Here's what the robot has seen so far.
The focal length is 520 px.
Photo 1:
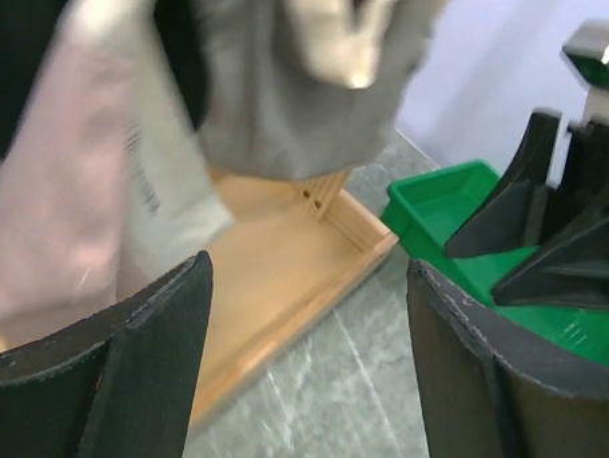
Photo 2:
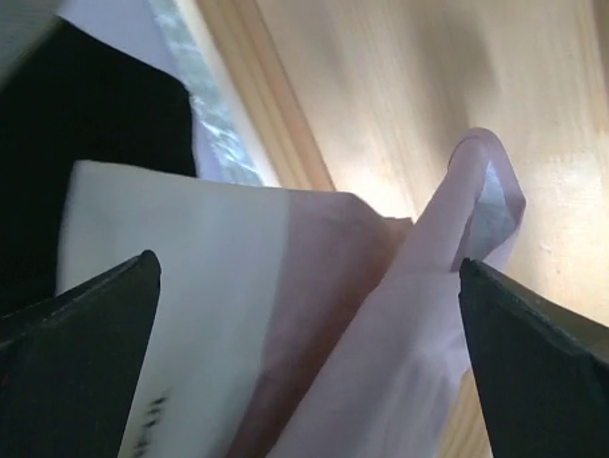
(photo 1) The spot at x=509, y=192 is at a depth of 35.9cm.
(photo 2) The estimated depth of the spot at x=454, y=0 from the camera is 25.5cm.
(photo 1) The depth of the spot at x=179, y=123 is 28.3cm.
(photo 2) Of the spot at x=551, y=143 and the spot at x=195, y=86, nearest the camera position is the spot at x=551, y=143.
